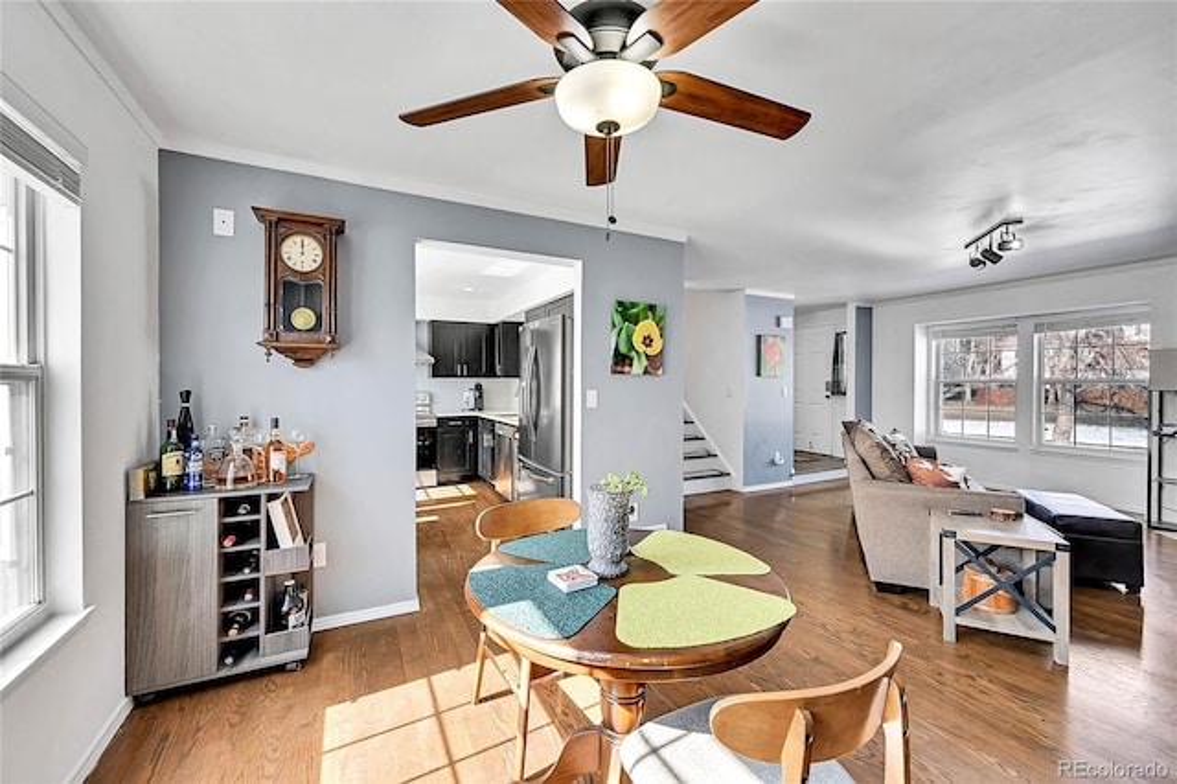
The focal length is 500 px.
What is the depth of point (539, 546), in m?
1.73
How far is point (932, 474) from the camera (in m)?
3.34
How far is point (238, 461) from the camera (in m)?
2.21
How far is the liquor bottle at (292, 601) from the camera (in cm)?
228.3
